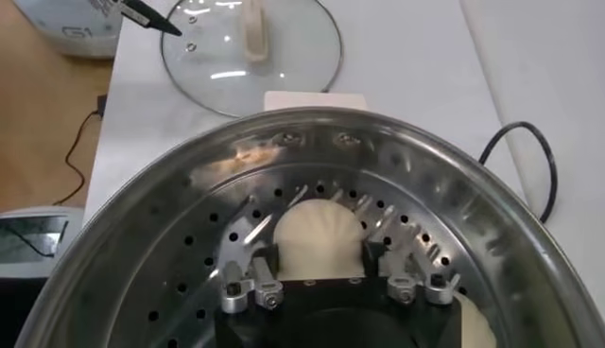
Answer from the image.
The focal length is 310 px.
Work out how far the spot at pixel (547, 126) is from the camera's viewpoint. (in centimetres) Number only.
43.0
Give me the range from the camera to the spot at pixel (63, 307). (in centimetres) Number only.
15.5
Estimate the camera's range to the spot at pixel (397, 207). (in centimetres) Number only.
24.7
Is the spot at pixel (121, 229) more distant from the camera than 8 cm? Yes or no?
Yes
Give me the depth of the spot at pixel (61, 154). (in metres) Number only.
1.181
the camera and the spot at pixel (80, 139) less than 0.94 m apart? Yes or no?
No
